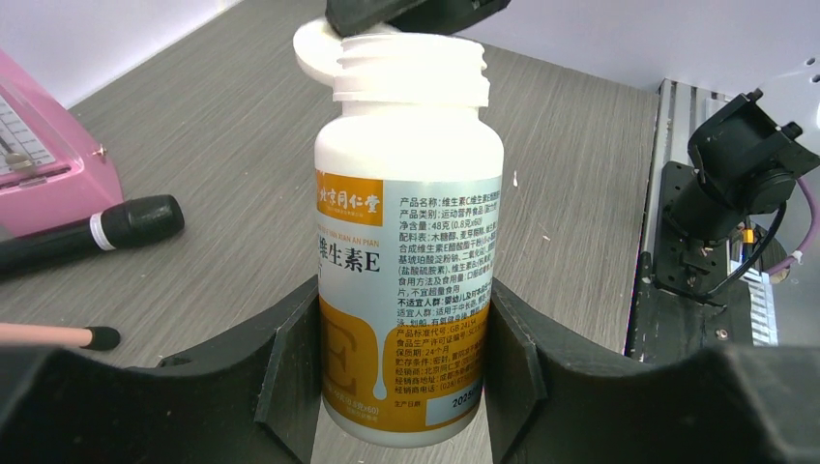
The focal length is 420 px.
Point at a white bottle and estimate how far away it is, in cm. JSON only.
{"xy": [408, 150], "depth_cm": 9.1}
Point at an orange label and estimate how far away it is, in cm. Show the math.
Location: (348, 195)
Edge pixels: (345, 221), (352, 178)
Size in pixels = sqrt((352 - 345)^2 + (221 - 178)^2) = 44 px
Physical size: about 1.0 cm
Distance = focal length * physical size / size in pixels = 420 * 1.0 / 44 = 9.5 cm
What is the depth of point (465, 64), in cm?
9.6
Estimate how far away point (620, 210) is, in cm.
48.7
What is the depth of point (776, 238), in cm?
47.5
